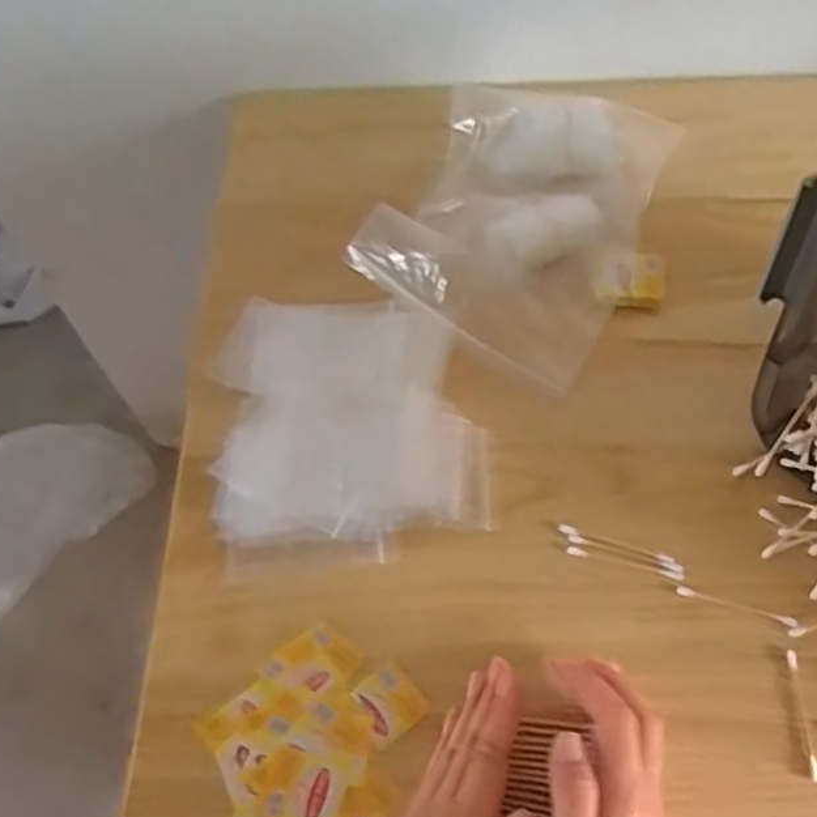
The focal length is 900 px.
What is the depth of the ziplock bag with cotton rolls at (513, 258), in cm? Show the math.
Opposite edges: (613, 101), (478, 353)
True size ~ 20.7 cm
Size in the image = sqrt((613 - 478)**2 + (353 - 101)**2) = 286 px
Depth = focal length * true size / size in the image = 900 * 20.7 / 286 = 65.1 cm
